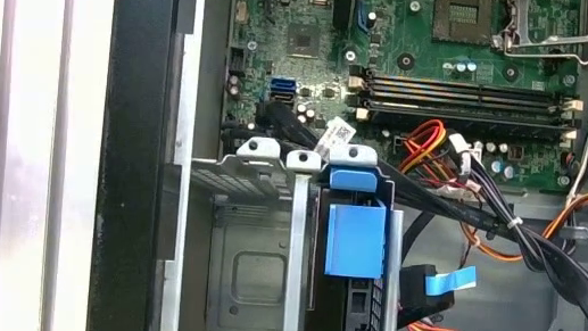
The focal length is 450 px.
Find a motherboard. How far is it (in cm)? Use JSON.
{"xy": [372, 36], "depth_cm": 30.9}
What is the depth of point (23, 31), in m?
0.31
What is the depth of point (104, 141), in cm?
14.3
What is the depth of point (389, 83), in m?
0.30
